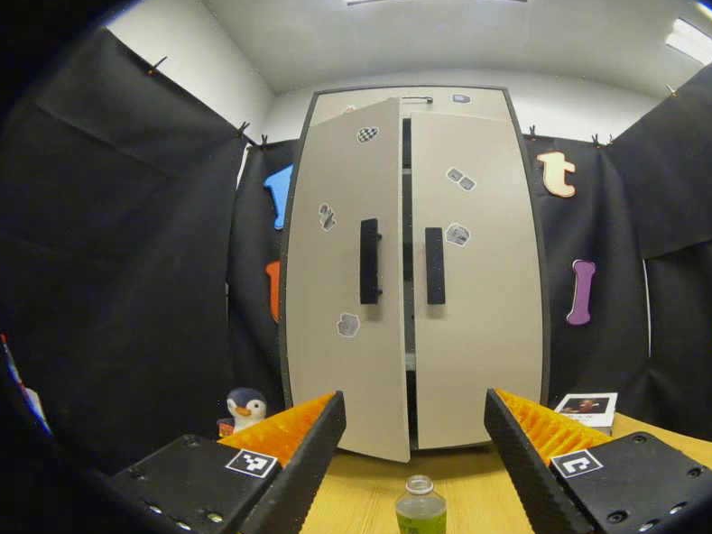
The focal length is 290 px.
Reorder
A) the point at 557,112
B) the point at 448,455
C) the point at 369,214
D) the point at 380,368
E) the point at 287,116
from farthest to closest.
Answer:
1. the point at 287,116
2. the point at 557,112
3. the point at 448,455
4. the point at 369,214
5. the point at 380,368

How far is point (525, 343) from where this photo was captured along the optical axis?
42.5 centimetres

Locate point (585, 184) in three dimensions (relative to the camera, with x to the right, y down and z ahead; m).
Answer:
(0.956, -0.417, 0.899)

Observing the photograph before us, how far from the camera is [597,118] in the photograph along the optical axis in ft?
4.37

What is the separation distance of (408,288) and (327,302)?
144 millimetres

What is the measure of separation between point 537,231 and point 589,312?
0.74 metres

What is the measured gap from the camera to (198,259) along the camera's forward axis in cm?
101.3

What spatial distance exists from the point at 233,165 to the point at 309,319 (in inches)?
42.81

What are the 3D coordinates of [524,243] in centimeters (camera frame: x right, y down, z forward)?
(29.7, -5.0, 44.8)

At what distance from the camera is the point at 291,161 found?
131.2 centimetres

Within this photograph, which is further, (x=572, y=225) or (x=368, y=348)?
(x=572, y=225)

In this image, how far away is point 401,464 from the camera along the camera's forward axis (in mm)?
535

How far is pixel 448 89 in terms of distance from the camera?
576mm

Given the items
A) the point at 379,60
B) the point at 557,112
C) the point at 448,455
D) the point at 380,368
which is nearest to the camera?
the point at 380,368

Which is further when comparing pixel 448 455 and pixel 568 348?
pixel 568 348

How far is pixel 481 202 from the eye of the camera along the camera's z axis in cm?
46.2

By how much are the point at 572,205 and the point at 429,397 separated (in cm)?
105.7

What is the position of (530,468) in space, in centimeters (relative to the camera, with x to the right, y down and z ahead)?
(5.4, 8.1, 6.2)

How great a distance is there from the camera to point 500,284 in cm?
44.3

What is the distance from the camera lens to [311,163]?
0.58m

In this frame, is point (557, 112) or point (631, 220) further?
point (557, 112)

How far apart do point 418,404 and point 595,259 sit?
0.99 metres

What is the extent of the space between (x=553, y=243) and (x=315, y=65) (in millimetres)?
2418
